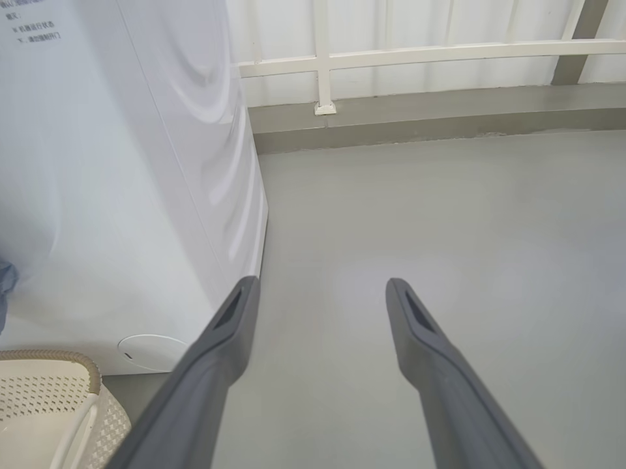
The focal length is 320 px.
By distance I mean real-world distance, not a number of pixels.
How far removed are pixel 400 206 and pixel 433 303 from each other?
270mm

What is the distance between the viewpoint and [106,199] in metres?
0.26

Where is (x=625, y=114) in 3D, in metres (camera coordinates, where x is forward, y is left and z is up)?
(0.907, -0.939, 0.362)

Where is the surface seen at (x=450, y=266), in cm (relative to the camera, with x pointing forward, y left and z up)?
(59.6, -25.8, -6.1)

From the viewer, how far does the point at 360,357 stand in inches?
18.89

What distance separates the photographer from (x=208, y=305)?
0.37 meters

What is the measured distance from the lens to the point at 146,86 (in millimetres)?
246

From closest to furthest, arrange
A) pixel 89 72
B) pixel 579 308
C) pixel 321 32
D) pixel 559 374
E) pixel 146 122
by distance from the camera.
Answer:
pixel 89 72 → pixel 146 122 → pixel 559 374 → pixel 579 308 → pixel 321 32

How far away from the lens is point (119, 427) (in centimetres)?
37.1

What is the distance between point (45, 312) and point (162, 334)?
13.5 centimetres

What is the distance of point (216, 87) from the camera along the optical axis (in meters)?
0.41

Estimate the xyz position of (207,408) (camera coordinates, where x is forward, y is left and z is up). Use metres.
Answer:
(0.057, 0.019, -0.032)

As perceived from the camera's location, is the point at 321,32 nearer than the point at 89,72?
No

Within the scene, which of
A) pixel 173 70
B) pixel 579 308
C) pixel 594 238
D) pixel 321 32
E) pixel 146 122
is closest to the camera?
pixel 146 122

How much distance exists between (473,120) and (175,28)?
87.4 cm

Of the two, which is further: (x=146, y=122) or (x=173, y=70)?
(x=173, y=70)

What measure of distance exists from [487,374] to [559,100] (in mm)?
945

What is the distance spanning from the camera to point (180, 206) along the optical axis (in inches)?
11.68

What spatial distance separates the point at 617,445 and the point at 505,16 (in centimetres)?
103.9

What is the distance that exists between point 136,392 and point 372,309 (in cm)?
38.6

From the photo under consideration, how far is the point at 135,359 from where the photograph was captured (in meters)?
0.44

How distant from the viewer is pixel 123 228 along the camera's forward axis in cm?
28.5

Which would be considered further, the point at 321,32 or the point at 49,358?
the point at 321,32
